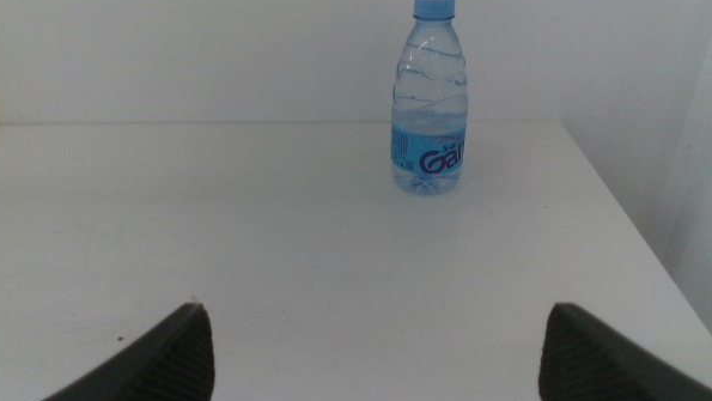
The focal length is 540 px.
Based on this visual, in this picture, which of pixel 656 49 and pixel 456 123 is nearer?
pixel 456 123

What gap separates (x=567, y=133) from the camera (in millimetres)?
603

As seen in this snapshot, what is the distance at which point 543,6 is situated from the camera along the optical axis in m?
0.562

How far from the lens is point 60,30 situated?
0.573m

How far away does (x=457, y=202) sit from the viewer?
0.475m

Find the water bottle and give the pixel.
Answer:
[431, 95]

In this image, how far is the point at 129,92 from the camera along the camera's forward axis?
611 mm

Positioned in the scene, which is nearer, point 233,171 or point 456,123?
point 456,123

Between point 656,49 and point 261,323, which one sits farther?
point 656,49

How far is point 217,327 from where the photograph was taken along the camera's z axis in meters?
0.343

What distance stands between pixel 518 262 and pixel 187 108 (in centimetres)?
41.2

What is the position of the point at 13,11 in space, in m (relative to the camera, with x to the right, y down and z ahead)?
(-0.360, -0.199, 0.562)

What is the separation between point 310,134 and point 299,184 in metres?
0.114

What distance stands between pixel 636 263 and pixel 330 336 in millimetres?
231

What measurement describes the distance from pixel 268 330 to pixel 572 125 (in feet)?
1.485

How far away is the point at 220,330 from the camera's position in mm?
341

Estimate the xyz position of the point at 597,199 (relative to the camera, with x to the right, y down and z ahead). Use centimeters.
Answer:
(21.1, -0.1, 48.0)

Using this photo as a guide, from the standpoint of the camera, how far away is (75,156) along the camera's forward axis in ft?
1.833
